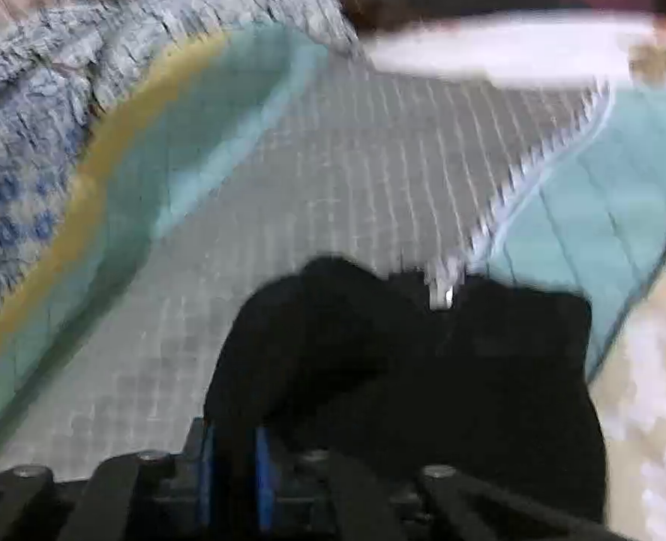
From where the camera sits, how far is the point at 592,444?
15.7 cm

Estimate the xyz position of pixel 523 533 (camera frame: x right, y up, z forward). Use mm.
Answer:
(29, -37, 72)

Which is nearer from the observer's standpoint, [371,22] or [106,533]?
[106,533]

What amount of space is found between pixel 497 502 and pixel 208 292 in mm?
283

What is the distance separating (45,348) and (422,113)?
0.320m

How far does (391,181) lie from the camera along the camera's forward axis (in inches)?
13.50

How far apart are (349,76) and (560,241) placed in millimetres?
299

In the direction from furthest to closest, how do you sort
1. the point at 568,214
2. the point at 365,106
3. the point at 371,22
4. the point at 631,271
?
the point at 371,22 → the point at 365,106 → the point at 568,214 → the point at 631,271

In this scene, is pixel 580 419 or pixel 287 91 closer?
pixel 580 419

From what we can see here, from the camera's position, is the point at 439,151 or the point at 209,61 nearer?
the point at 439,151

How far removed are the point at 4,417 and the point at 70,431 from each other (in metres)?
0.077

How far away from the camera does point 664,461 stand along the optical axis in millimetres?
156

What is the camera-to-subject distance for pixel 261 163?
16.51 inches

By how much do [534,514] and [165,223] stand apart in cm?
38.7

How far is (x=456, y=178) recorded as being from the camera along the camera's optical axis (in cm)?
31.5

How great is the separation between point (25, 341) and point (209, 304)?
5.92 inches

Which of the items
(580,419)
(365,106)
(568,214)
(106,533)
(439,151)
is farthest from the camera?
(365,106)

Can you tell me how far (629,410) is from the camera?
0.176m

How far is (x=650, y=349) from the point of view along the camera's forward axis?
18.7 centimetres

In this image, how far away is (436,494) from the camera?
3.19 inches

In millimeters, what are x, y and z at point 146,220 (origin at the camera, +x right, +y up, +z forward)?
(-144, 40, 417)

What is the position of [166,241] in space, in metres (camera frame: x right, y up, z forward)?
(-0.123, 0.022, 0.404)

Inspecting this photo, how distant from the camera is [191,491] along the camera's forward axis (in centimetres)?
8.7
